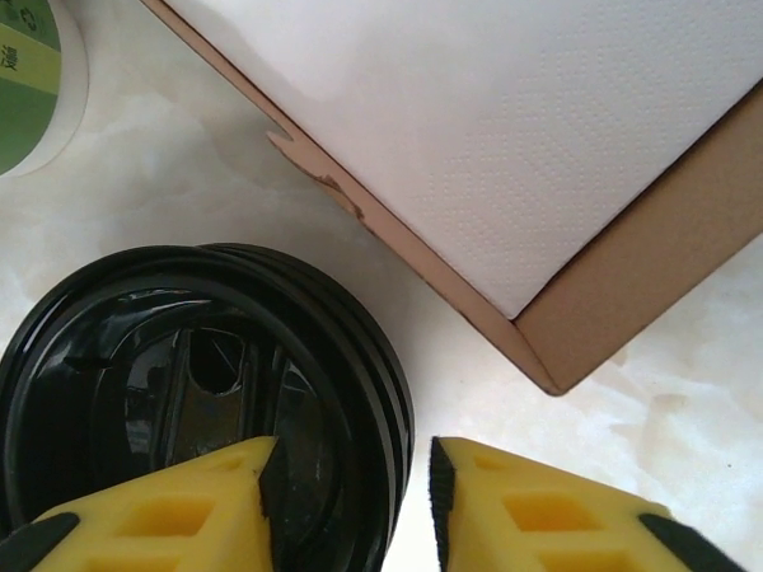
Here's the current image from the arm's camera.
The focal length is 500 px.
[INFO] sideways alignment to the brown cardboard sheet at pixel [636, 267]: right: 0.048m
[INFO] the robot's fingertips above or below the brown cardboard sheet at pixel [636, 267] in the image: below
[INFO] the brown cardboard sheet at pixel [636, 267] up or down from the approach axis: up
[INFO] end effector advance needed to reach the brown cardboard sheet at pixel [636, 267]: 0.010m
